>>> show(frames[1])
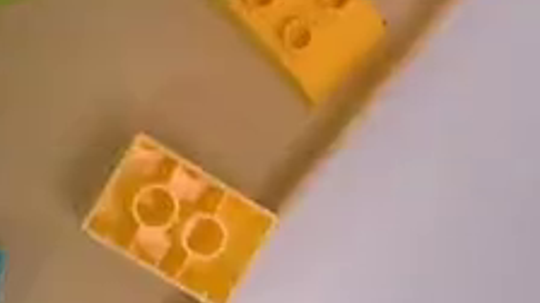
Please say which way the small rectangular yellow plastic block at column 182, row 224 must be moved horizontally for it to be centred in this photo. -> Right
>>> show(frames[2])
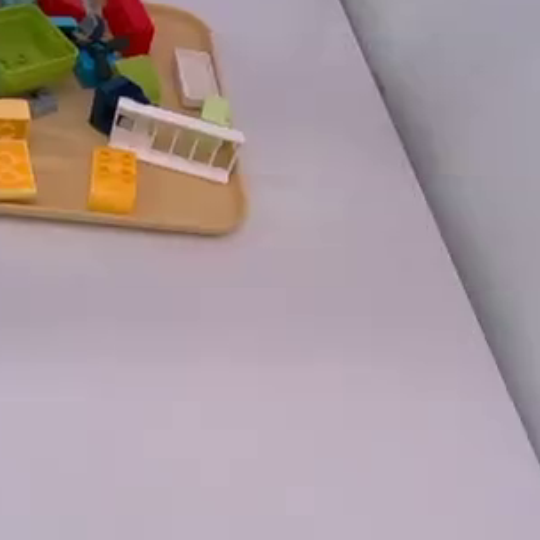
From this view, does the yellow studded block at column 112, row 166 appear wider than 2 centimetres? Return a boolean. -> True
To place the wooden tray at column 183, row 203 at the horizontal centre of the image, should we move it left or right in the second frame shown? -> Right
